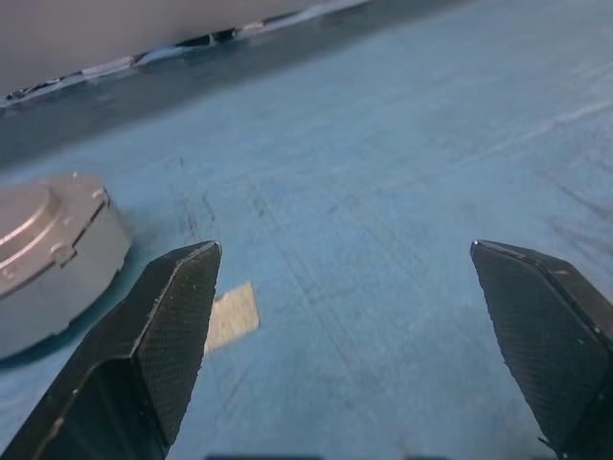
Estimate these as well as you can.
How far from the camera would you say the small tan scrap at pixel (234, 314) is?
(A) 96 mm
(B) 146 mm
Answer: (B) 146 mm
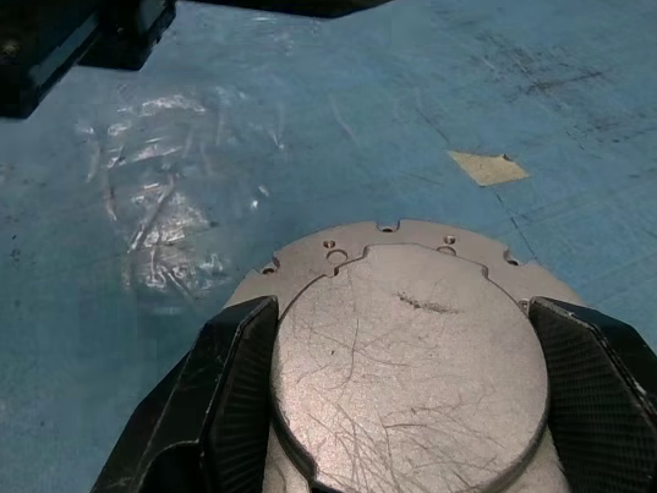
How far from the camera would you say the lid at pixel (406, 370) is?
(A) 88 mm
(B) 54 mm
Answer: (A) 88 mm
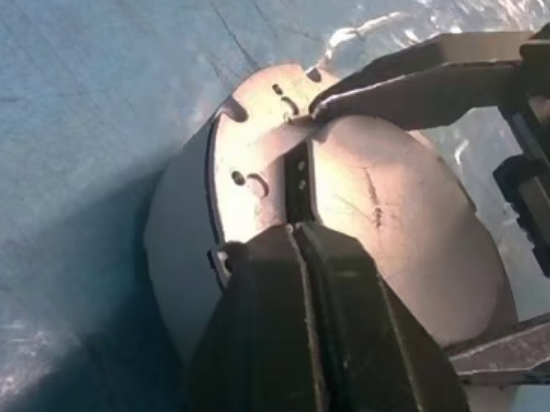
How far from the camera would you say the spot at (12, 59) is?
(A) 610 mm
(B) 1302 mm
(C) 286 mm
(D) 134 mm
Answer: (D) 134 mm
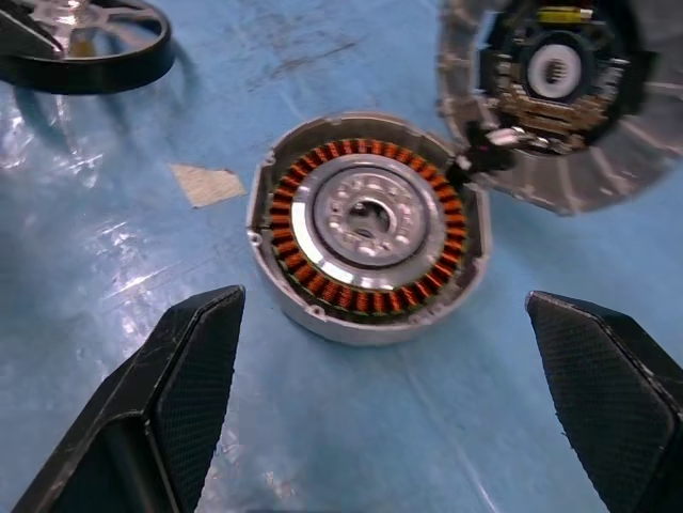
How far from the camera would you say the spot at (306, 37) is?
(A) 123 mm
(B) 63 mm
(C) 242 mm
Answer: (C) 242 mm
